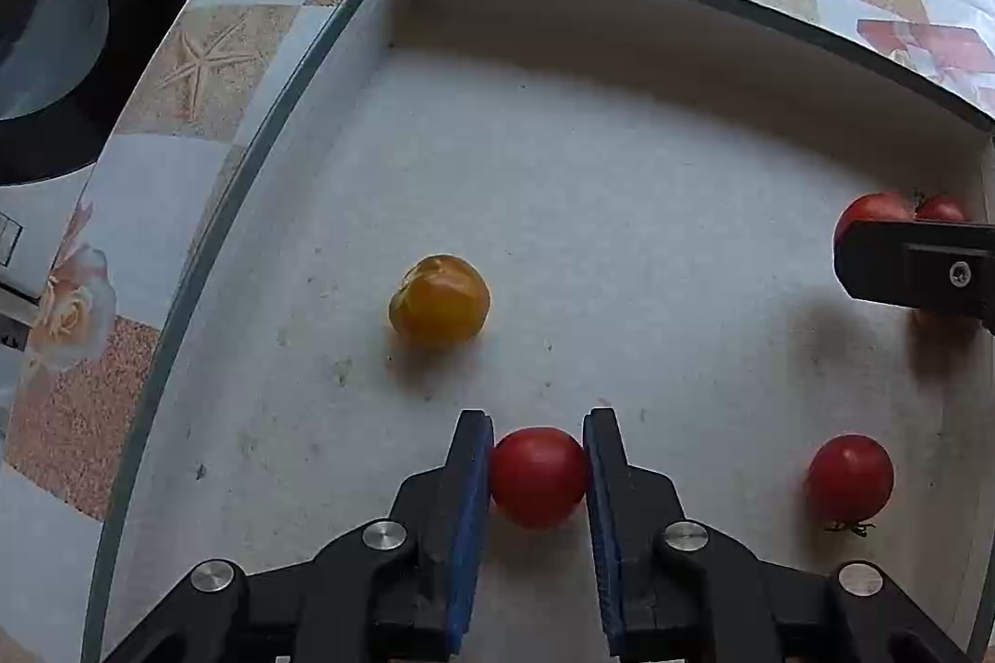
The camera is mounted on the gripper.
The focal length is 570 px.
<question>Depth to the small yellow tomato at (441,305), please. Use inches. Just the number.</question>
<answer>4.9</answer>
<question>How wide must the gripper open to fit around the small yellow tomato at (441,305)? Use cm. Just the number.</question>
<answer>2.1</answer>
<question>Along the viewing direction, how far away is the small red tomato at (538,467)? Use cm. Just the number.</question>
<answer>11.1</answer>
